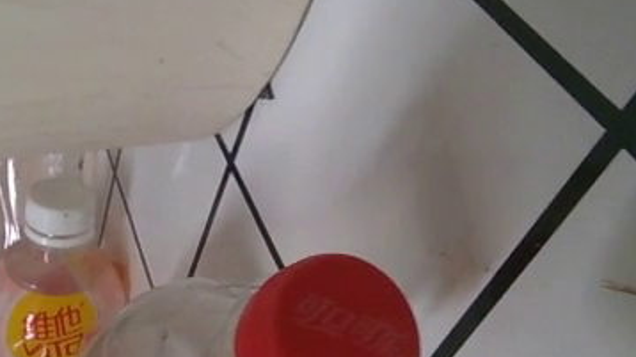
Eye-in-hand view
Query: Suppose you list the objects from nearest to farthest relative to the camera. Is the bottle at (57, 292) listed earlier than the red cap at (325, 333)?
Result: No.
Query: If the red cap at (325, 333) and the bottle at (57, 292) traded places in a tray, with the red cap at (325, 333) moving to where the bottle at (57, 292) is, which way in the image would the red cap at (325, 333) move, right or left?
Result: Left.
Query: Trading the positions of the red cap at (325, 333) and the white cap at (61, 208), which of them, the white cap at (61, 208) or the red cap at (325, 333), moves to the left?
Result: The red cap.
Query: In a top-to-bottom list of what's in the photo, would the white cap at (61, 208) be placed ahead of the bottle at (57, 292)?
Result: Yes.
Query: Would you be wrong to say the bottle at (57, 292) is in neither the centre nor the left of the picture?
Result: Yes.
